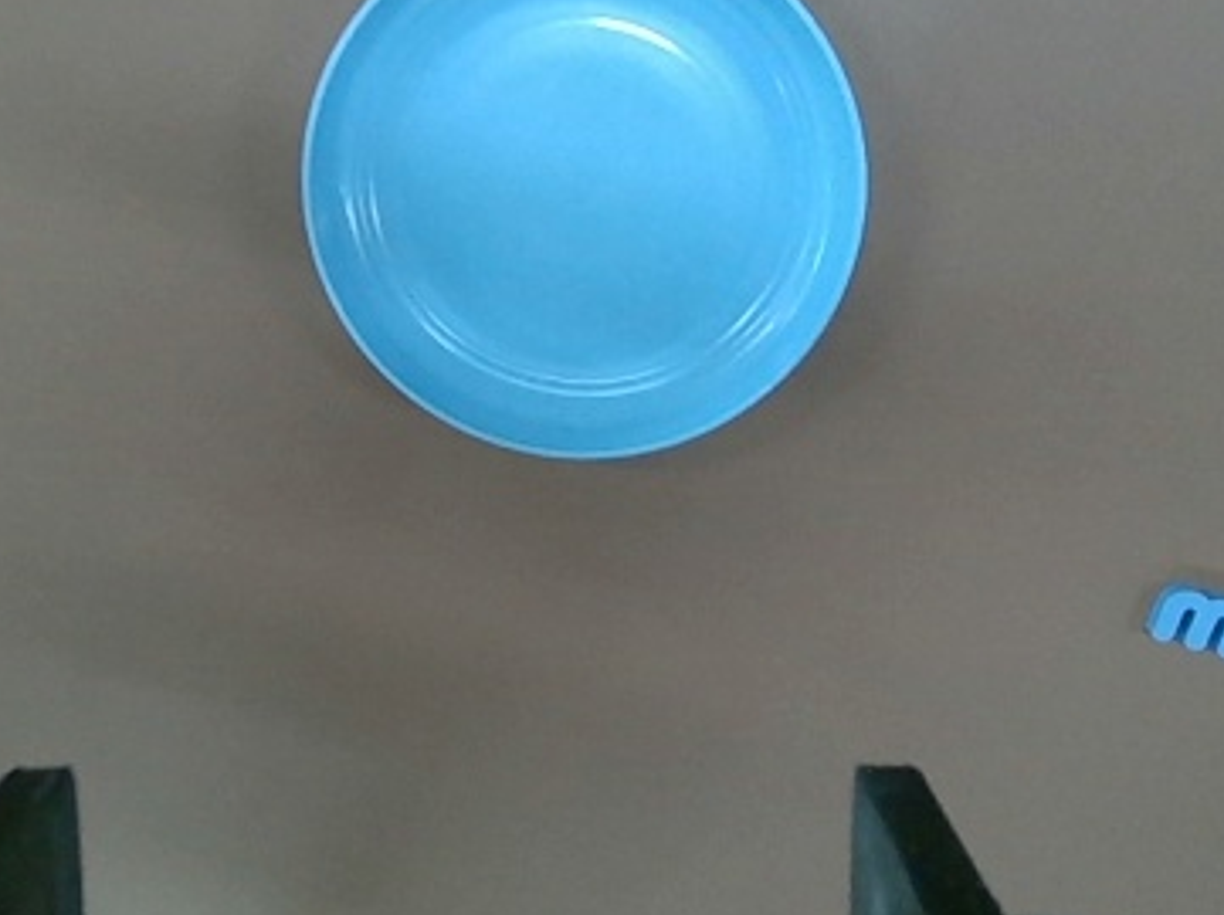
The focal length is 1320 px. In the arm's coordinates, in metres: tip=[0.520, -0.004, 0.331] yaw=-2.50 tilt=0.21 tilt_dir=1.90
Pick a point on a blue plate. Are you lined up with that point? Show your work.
Blue plate: at (584, 157)
Spot straight below the gripper: (583, 209)
Gap right in the image: about 0.001 m
Gap up in the image: about 0.018 m
Image right, in the arm's axes = (cos(yaw), sin(yaw)) = (cos(-2.50), sin(-2.50)) = (-0.801, -0.598)
Image up, in the arm's axes = (-sin(yaw), cos(yaw)) = (0.598, -0.801)
Move = gap right * image right + gap up * image up = 0.001 * (-0.801, -0.598) + 0.018 * (0.598, -0.801) = (0.010, -0.015) m
New position = tip + move = (0.520, -0.004) + (0.010, -0.015) = (0.530, -0.019) m
Distance to move = sqrt(0.010^2 + (-0.015)^2) = 0.018 m
Lined up (within 0.02 m)? 0.018 < 0.02, so yes
